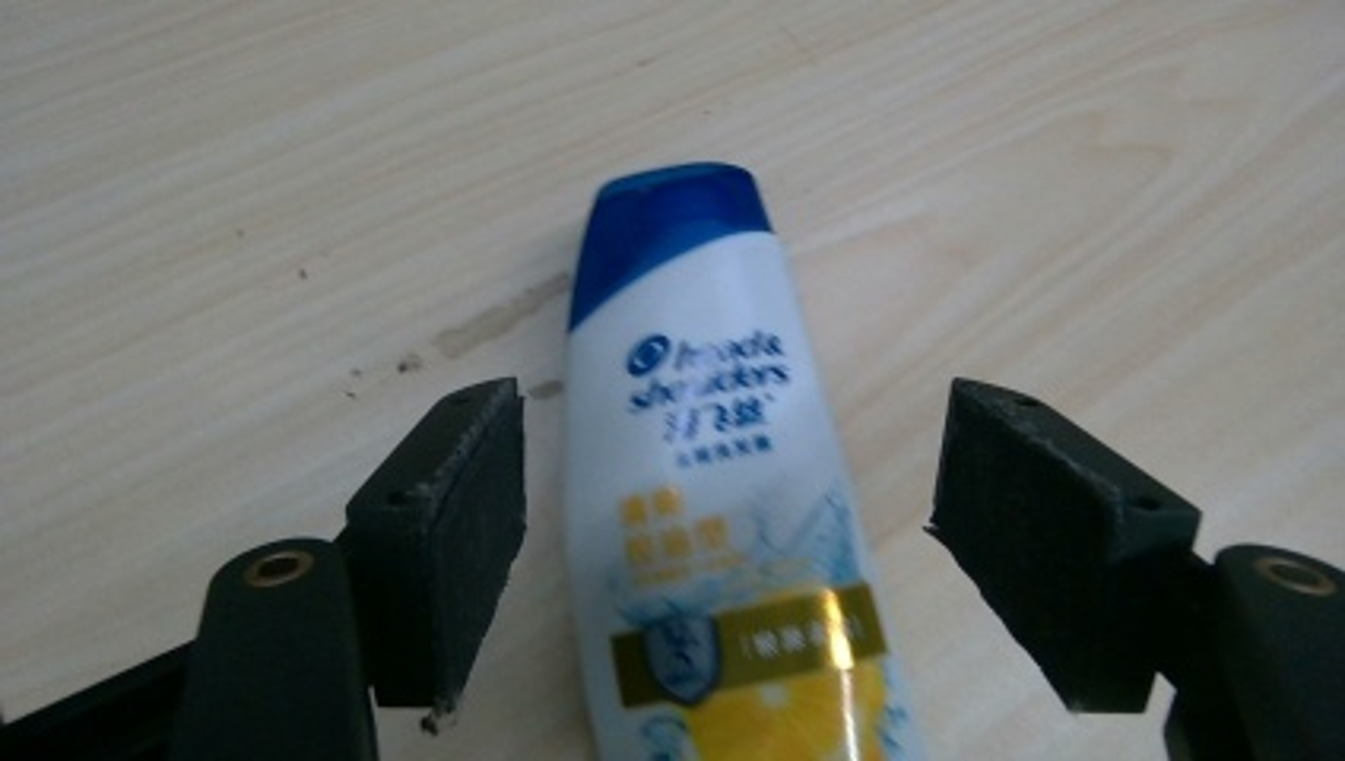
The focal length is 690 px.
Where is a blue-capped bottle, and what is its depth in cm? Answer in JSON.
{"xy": [734, 642], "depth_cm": 12.2}
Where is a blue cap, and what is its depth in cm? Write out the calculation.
Pixel: (674, 207)
Endpoints: (581, 260), (751, 175)
Size in pixels = sqrt((751 - 581)^2 + (260 - 175)^2) = 190 px
True size ≈ 4.5 cm
Depth = focal length * true size / size in pixels = 690 * 4.5 / 190 = 16.3 cm
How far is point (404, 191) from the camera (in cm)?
19.3
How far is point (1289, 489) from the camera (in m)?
0.178
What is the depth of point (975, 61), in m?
0.223
